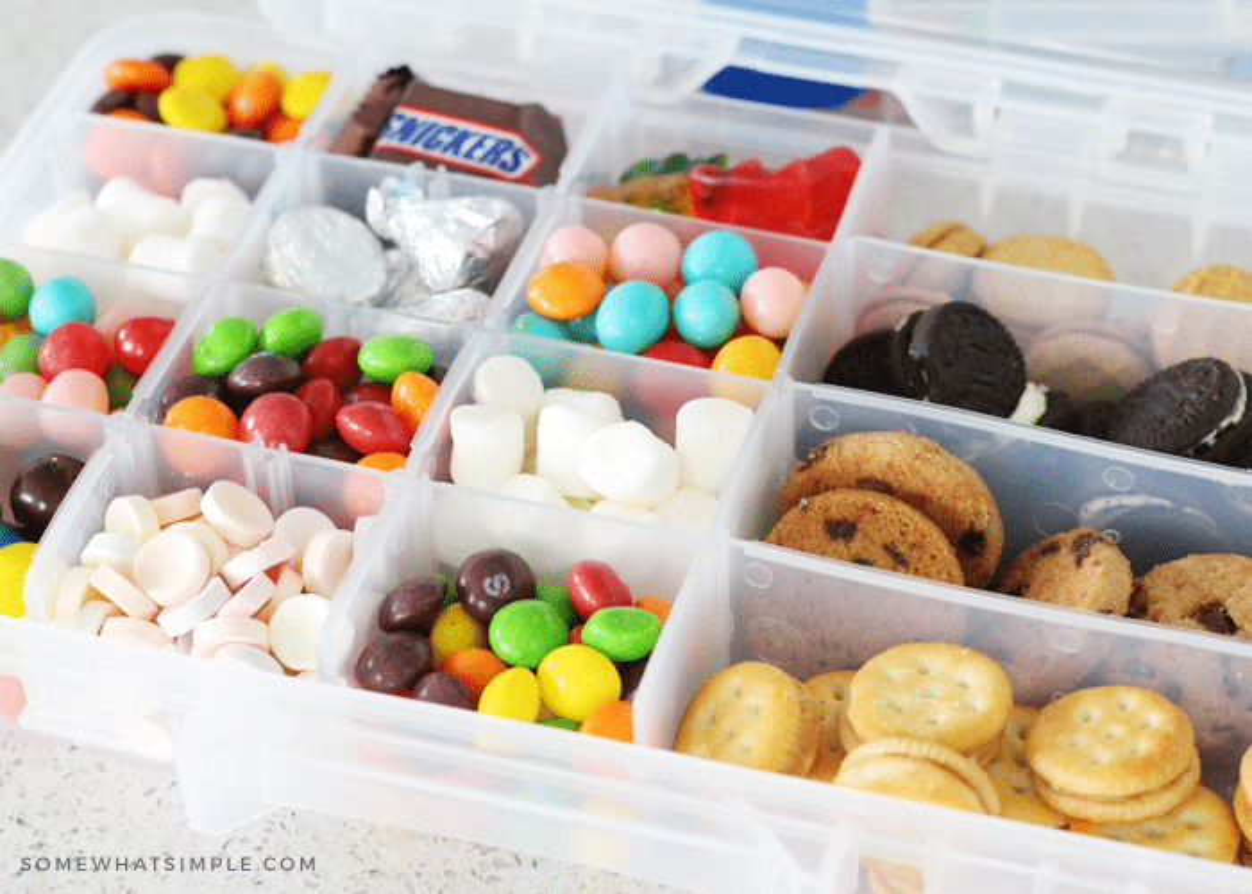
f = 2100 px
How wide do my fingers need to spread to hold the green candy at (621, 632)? around 0.5 in
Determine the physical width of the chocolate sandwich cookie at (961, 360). around 1.0 in
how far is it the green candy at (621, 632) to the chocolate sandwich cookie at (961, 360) around 3.5 in
